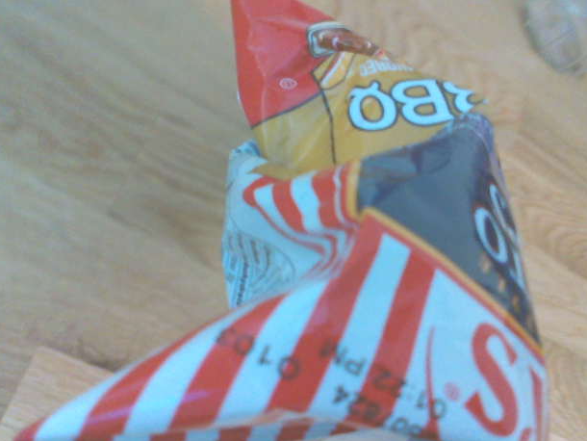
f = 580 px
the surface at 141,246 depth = 20.4cm
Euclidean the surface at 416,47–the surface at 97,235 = 19.4cm
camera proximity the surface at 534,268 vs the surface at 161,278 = the surface at 161,278
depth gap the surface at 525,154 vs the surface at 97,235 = 13.0cm
